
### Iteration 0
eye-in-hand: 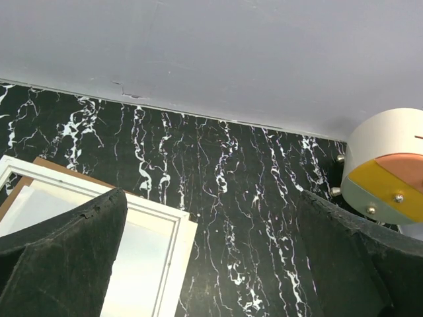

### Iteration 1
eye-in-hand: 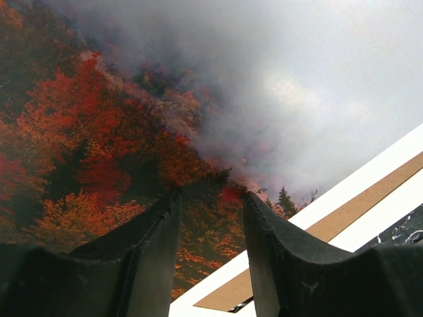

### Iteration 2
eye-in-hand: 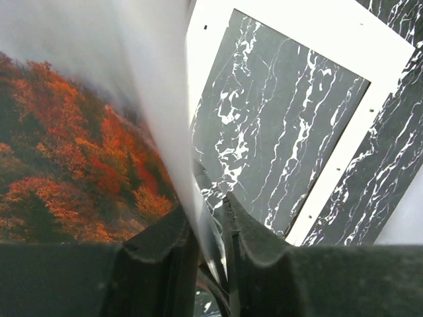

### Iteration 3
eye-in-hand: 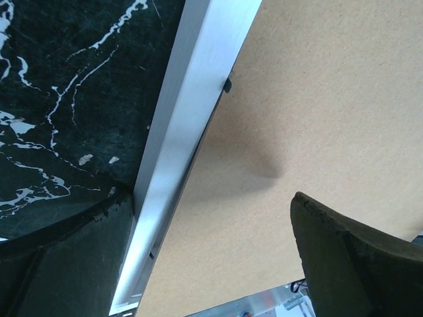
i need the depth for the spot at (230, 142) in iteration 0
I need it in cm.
Estimated at 71.3 centimetres.
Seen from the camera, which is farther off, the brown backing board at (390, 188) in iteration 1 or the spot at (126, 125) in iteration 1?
The brown backing board at (390, 188) in iteration 1 is deeper.
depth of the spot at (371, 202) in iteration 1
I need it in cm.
Its depth is about 16.2 centimetres.
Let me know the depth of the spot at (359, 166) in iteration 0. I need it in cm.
The spot at (359, 166) in iteration 0 sits about 63.9 centimetres away.
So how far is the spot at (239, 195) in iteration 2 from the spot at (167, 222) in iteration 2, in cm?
Roughly 32.3 centimetres in a straight line.
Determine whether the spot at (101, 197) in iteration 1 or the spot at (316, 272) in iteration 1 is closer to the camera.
I'd say the spot at (316, 272) in iteration 1.
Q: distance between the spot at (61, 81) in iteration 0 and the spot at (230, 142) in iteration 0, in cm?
About 39.7 centimetres.
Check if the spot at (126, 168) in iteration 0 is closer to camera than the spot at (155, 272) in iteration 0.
No.
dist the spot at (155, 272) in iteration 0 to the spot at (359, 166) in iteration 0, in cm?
Estimated: 48.9 centimetres.
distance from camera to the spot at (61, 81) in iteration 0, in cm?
The spot at (61, 81) in iteration 0 sits about 60.1 centimetres away.
